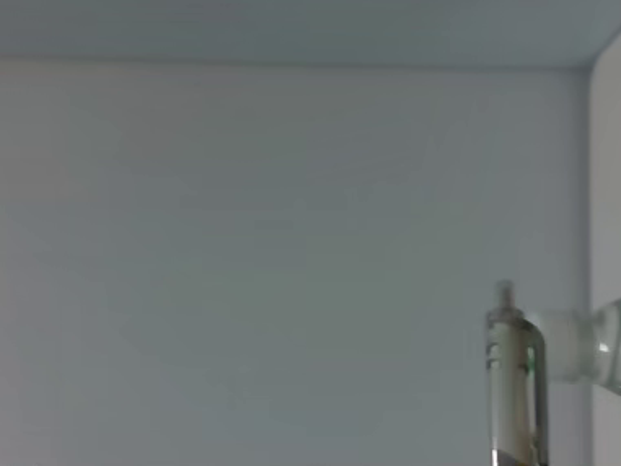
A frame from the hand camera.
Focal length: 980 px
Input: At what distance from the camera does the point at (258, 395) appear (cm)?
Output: 87.8cm
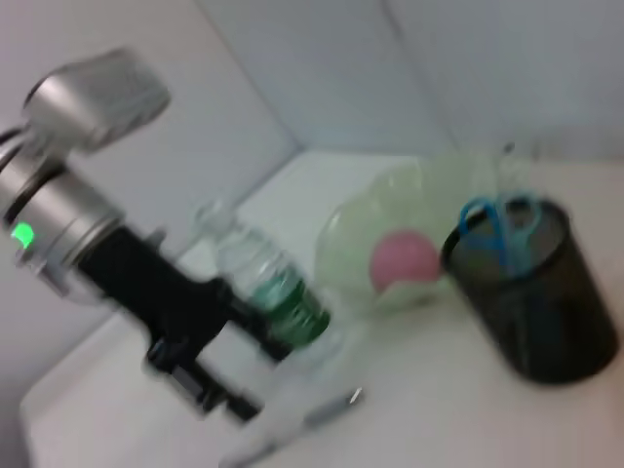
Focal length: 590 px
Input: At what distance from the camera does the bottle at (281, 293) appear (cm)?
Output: 50.1cm
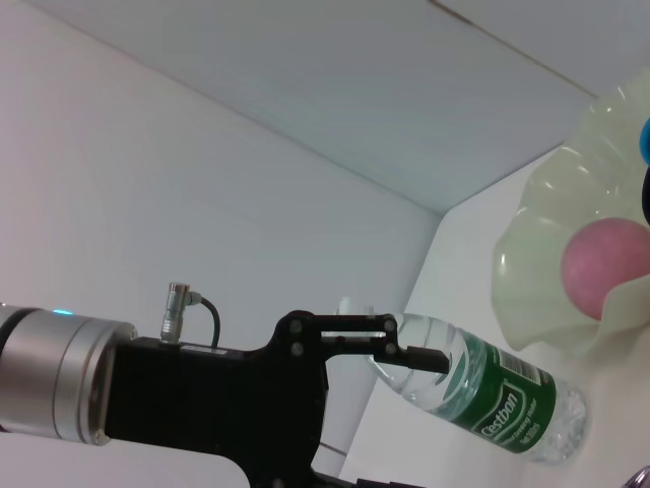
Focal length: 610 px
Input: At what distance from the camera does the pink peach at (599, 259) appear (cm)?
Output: 38.0cm
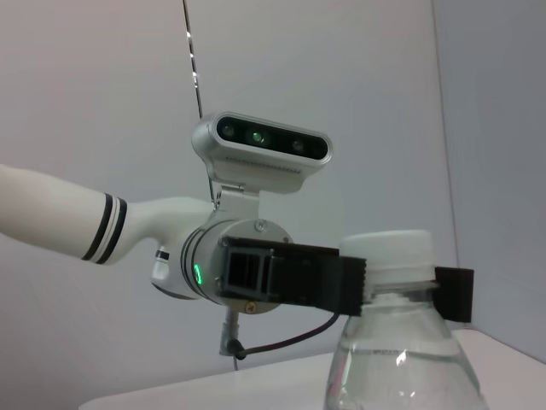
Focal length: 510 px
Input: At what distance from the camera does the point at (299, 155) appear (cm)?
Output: 28.4cm
